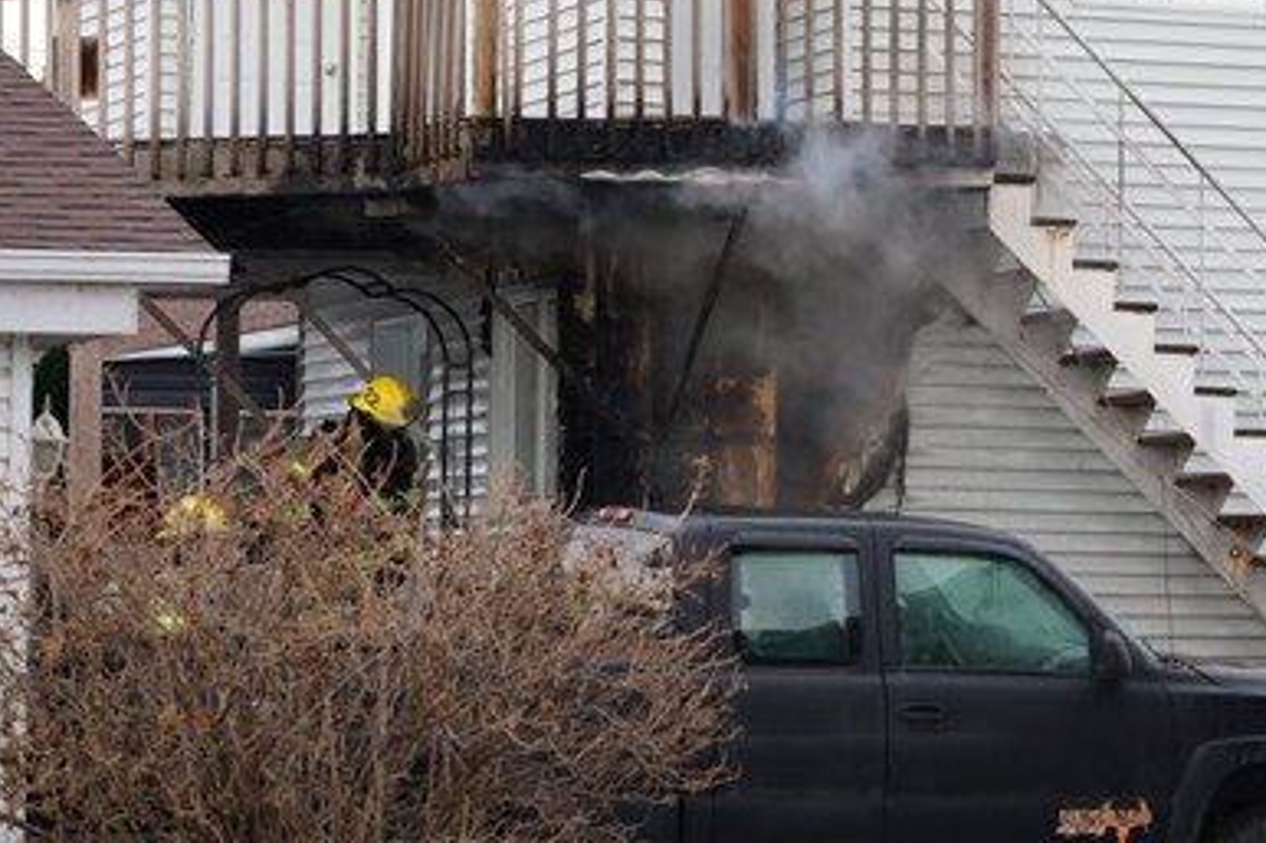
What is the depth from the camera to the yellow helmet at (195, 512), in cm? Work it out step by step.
Edge pixels: (162, 519), (227, 510)
Real size across the line of sight: about 21.8 cm
Apparent size = sqrt((227 - 162)^2 + (519 - 510)^2) = 66 px
Focal length: about 3850 px
Depth = focal length * real size / apparent size = 3850 * 21.8 / 66 = 1271.7 cm
